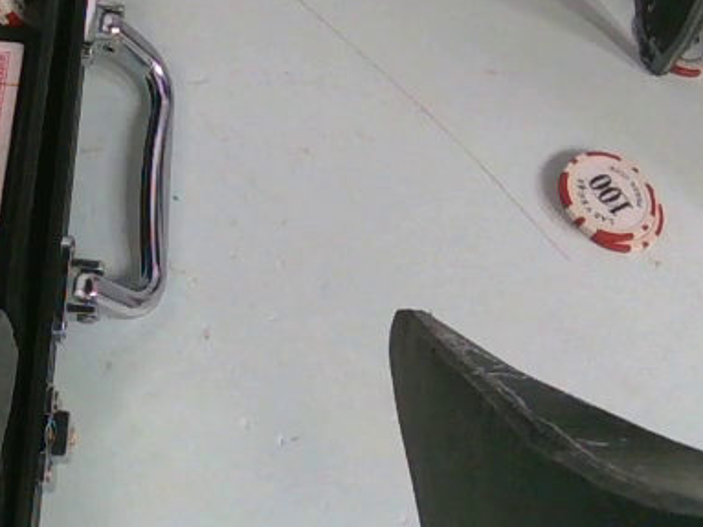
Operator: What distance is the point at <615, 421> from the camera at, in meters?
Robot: 0.101 m or so.
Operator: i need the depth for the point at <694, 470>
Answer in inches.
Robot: The depth is 3.2 in.
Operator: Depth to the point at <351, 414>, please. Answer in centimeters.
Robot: Depth: 27.9 cm.
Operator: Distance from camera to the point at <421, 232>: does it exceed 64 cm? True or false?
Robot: false
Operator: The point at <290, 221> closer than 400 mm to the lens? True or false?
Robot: true
